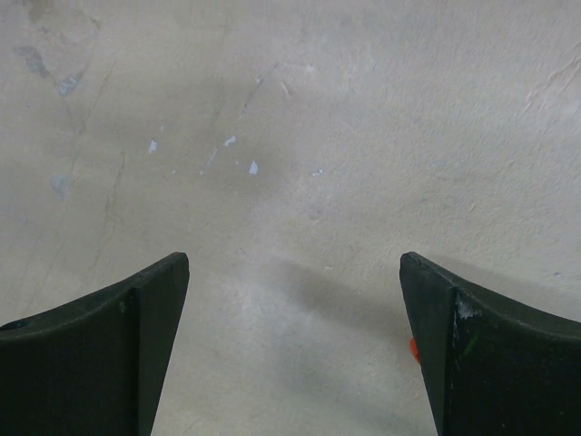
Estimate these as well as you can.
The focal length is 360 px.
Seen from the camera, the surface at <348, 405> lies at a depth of 18.3 centimeters.
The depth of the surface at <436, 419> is 11.3 centimeters.
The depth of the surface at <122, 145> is 22.9 centimeters.
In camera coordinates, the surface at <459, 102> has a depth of 16.3 centimeters.
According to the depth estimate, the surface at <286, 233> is 19.2 centimeters from the camera.
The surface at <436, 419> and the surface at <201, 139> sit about 17.8 centimeters from each other.
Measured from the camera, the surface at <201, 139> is 20.9 centimeters away.
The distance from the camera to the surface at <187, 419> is 21.6 centimeters.
